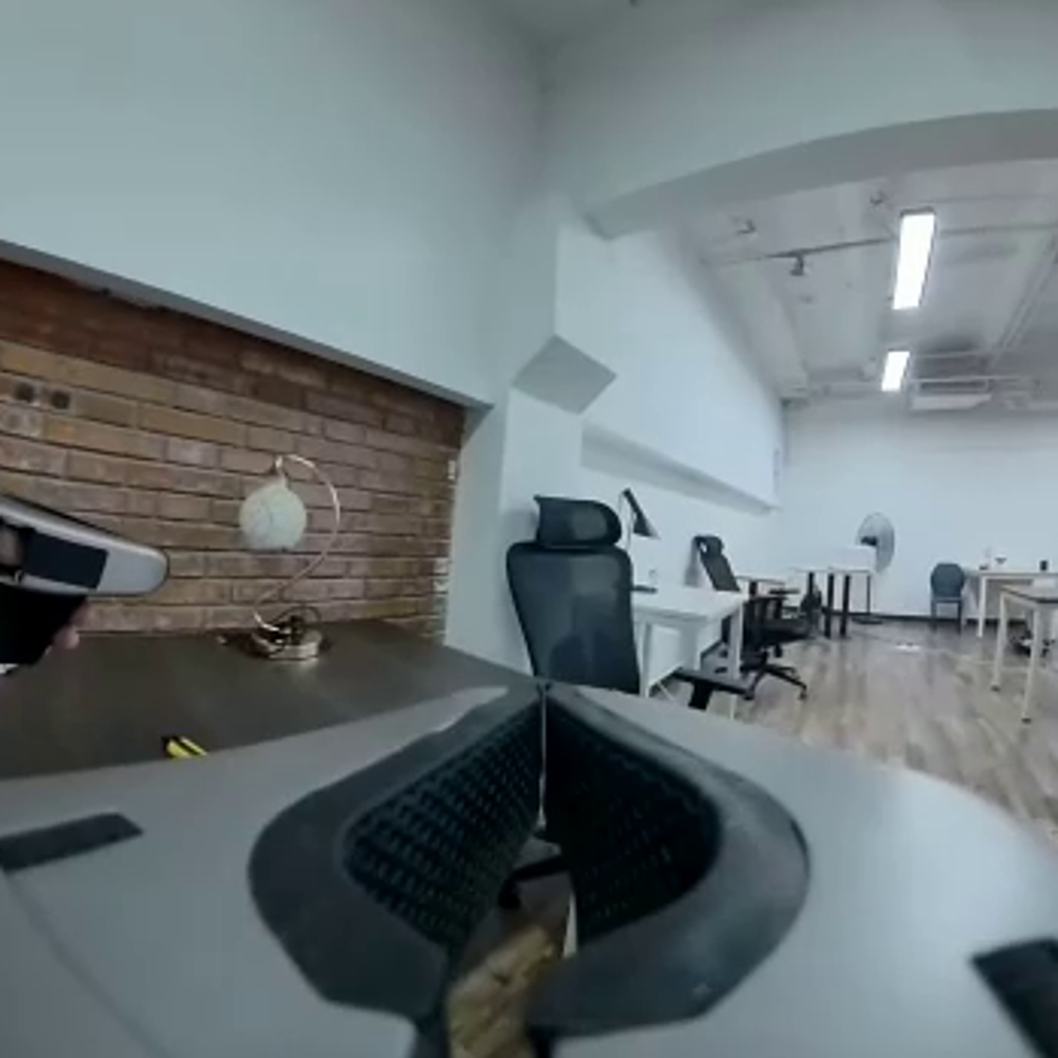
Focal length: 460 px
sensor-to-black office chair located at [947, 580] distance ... 443.0 cm.
